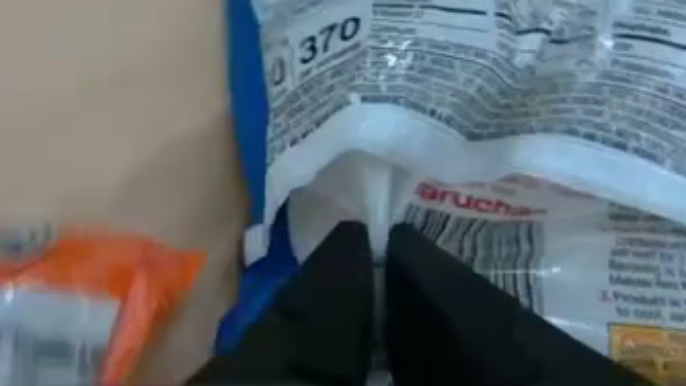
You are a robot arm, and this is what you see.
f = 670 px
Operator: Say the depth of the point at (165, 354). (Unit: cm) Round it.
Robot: 12 cm
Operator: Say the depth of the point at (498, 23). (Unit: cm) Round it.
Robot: 12 cm
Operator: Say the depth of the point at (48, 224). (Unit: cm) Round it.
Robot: 12 cm
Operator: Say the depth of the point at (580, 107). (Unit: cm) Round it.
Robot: 12 cm
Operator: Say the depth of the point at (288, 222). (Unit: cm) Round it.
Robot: 11 cm
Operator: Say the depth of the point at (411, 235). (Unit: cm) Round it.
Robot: 10 cm
